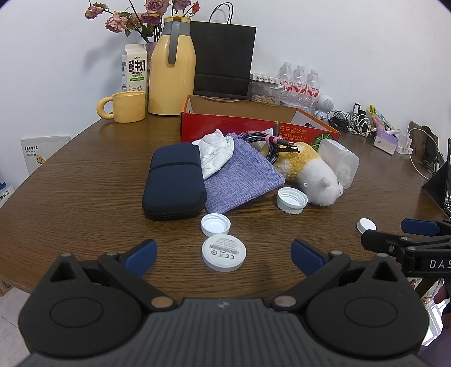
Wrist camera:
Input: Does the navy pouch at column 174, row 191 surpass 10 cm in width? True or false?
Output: false
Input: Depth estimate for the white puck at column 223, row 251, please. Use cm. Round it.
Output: 18 cm.
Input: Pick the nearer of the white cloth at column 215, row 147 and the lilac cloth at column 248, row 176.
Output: Closer: the lilac cloth
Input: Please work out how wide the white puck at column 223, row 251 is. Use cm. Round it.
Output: Somewhere near 4 cm.
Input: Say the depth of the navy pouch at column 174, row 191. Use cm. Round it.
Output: Around 22 cm.
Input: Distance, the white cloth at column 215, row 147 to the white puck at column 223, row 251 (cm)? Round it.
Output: 17 cm or so.
